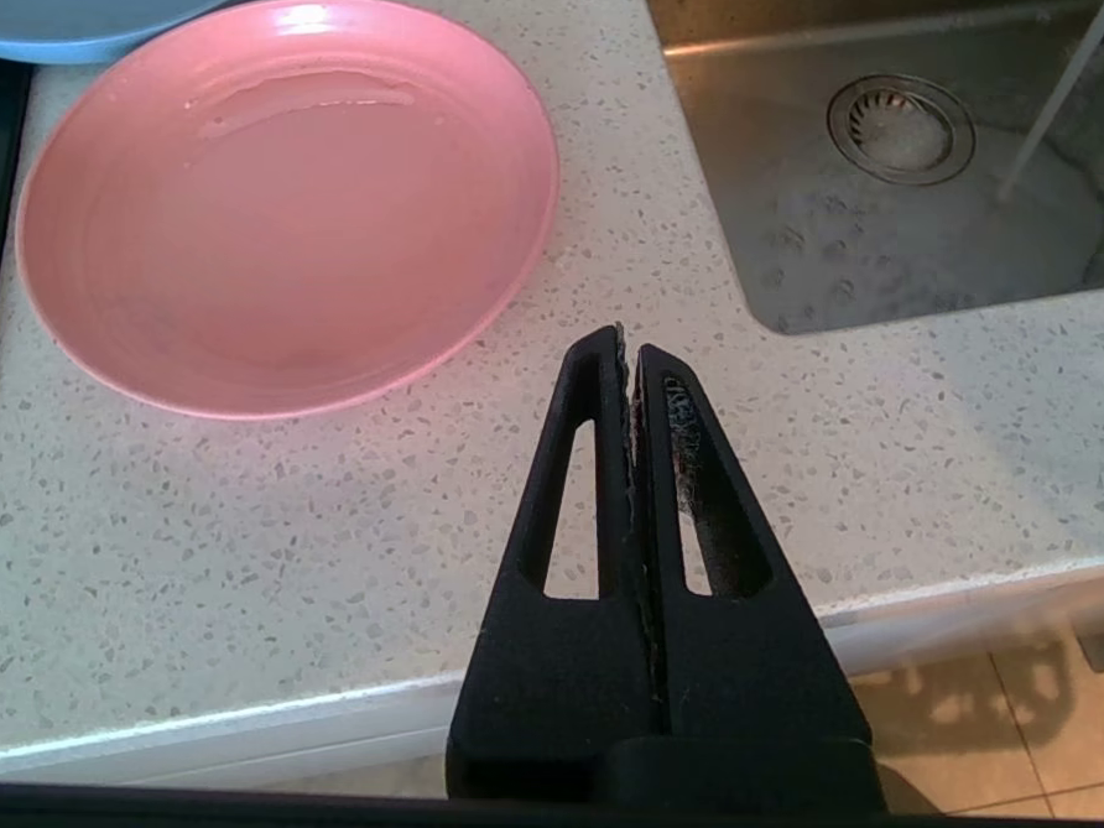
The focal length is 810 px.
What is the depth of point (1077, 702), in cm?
95.4
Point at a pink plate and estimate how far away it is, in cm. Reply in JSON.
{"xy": [285, 211], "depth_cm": 33.8}
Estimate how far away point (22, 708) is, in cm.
24.7
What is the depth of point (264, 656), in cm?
25.3
